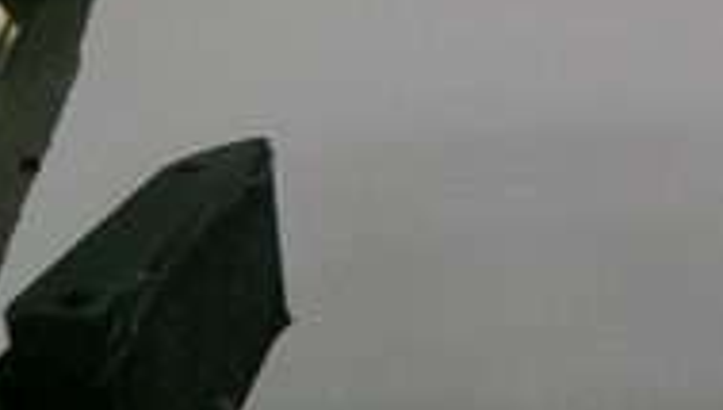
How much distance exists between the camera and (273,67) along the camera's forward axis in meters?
0.217

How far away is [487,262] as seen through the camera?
0.555 ft

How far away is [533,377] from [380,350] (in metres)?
0.030

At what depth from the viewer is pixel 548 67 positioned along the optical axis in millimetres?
197

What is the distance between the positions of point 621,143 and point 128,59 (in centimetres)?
13.0

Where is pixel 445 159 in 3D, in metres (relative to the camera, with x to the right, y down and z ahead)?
(0.019, -0.010, 0.187)

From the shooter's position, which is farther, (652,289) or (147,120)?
(147,120)

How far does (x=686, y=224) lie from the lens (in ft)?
0.535

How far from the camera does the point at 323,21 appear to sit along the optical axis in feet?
0.734

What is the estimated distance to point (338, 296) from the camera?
0.566 feet

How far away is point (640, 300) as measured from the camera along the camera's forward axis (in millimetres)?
156

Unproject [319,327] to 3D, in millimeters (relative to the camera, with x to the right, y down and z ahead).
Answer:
(-7, 24, 170)

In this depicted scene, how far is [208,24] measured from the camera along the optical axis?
0.763 feet

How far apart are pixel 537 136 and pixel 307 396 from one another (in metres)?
0.075

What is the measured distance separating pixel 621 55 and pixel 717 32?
0.082 ft

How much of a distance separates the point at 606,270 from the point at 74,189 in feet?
0.402

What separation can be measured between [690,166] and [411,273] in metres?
0.064

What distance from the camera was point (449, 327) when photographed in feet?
0.533

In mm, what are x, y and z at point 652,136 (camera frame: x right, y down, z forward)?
(65, -15, 178)
